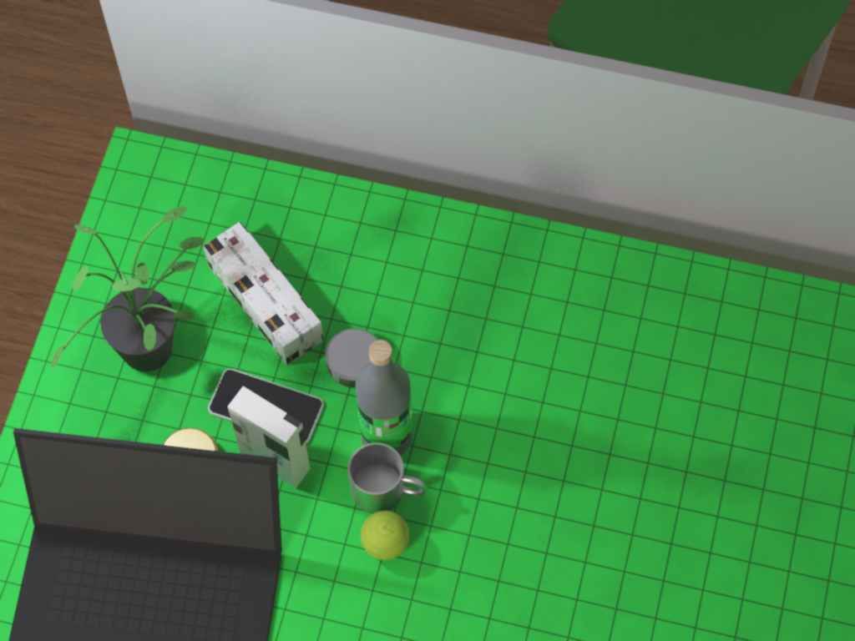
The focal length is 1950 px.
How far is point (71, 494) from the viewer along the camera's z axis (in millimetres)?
2723

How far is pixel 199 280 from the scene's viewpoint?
2.97 meters

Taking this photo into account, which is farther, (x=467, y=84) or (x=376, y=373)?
(x=467, y=84)

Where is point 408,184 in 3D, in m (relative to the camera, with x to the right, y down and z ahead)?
(-0.031, -0.223, 3.181)

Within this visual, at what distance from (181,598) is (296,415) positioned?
0.32 m

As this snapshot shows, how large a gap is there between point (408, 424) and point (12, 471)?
1.928 ft

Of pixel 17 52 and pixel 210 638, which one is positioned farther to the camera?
pixel 17 52

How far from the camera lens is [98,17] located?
419.1 centimetres

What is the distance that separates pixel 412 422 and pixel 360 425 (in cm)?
7.6

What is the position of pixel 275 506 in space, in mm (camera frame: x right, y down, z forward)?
(-210, 256, 2684)

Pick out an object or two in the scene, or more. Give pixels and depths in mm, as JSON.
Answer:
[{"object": "bottle", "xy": [384, 400], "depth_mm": 2665}, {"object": "can", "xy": [348, 355], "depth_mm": 2879}]

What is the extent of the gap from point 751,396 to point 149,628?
0.94m

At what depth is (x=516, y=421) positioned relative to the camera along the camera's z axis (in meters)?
2.87

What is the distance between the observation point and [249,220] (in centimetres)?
301.7

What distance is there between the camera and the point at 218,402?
2.88 meters

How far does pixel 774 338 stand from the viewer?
2.92 m

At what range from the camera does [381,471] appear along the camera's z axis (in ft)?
9.29

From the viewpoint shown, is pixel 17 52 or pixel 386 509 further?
pixel 17 52
